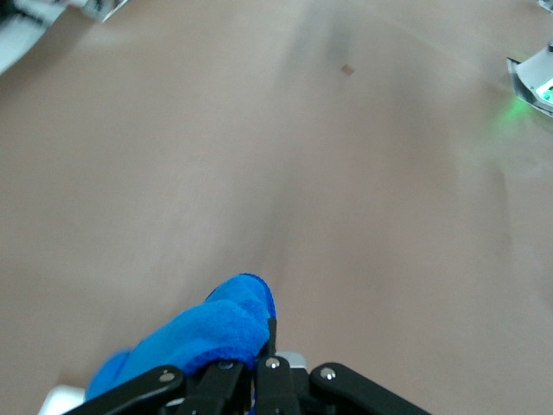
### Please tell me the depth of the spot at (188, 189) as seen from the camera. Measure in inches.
Approximately 18.4 inches.

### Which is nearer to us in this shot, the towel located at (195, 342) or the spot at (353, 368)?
The towel located at (195, 342).

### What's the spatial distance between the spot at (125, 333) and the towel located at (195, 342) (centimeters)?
Approximately 27.9 centimeters.

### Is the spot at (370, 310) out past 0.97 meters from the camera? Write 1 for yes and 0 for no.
0

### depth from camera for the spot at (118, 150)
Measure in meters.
Approximately 0.459 meters.

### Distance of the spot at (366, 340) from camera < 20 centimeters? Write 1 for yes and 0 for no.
0

